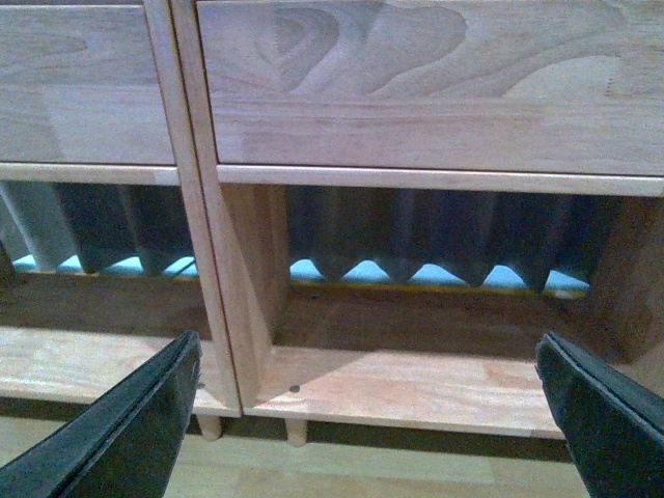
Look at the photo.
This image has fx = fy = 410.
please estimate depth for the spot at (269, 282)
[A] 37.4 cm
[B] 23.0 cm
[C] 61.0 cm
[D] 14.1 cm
[C] 61.0 cm
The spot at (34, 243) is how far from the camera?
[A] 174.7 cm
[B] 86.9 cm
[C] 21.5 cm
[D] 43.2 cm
[B] 86.9 cm
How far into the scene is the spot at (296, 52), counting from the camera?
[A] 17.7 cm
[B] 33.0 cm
[B] 33.0 cm
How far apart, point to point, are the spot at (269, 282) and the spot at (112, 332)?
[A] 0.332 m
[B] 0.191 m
[A] 0.332 m
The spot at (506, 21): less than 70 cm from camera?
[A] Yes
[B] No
[A] Yes
